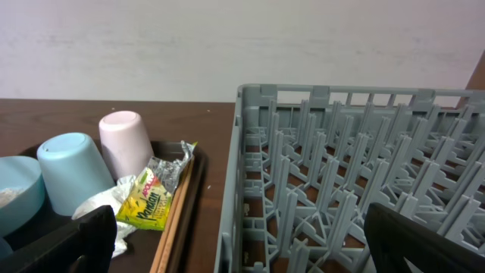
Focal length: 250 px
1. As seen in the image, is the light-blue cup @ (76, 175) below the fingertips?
No.
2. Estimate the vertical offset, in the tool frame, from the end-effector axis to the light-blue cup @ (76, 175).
The up/down offset of the light-blue cup @ (76, 175) from the tool axis, in the tool frame, is 8.9 cm down.
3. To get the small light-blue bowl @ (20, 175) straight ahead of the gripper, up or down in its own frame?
In the gripper's frame, the vertical direction toward the small light-blue bowl @ (20, 175) is down.
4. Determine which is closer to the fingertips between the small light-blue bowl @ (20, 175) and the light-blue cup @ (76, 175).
When the small light-blue bowl @ (20, 175) and the light-blue cup @ (76, 175) are compared by distance to the fingertips, the closer is the light-blue cup.
